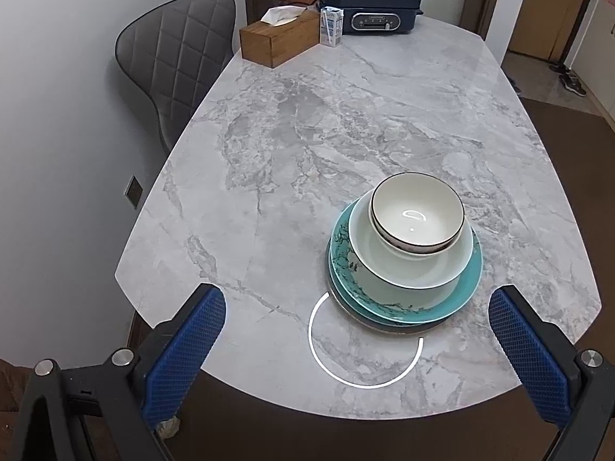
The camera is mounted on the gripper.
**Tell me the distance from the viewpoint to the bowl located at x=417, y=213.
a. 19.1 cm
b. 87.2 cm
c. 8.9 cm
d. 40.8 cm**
d. 40.8 cm

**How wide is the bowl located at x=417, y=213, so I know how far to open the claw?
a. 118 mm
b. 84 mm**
a. 118 mm

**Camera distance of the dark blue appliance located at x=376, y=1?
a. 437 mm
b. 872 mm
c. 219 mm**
b. 872 mm

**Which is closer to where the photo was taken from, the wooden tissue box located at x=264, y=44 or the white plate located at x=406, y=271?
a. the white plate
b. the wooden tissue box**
a. the white plate

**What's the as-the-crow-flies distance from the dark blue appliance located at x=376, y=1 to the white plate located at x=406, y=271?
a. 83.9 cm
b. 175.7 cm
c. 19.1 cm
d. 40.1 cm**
a. 83.9 cm

